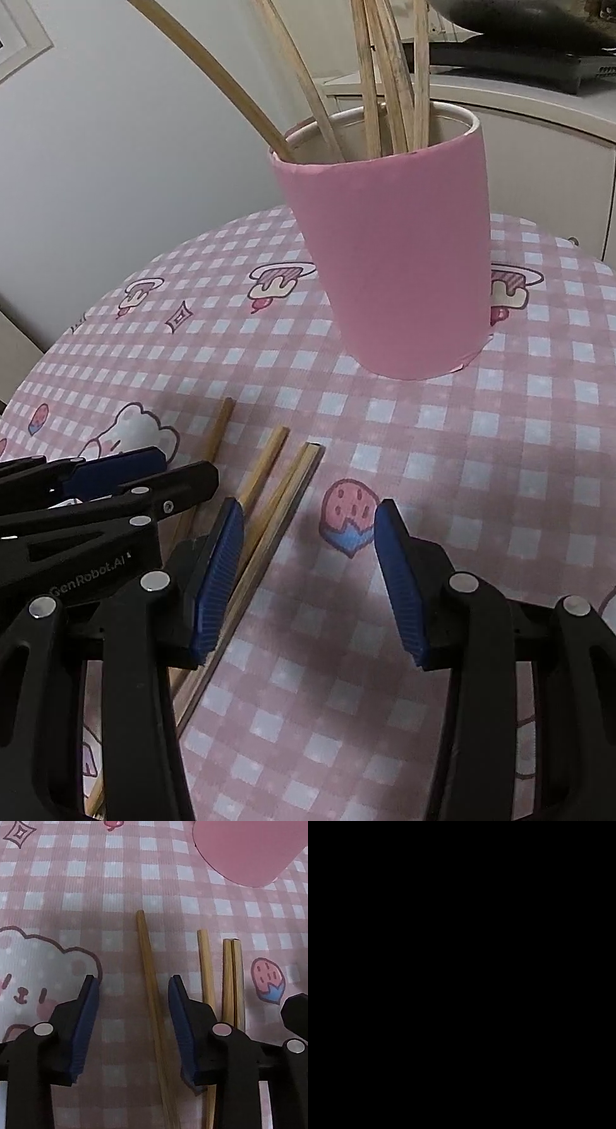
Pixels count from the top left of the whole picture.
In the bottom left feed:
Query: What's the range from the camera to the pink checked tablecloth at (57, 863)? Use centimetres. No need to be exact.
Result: About 14 centimetres
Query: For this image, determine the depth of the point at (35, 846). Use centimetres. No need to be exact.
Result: About 14 centimetres
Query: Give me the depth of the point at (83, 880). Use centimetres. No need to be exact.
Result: About 14 centimetres
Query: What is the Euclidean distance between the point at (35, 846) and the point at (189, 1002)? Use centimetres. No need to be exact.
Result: About 14 centimetres
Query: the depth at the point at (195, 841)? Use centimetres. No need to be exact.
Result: About 16 centimetres
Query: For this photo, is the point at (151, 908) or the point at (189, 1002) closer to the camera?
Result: The point at (189, 1002)
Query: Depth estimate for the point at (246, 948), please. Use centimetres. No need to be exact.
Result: About 15 centimetres
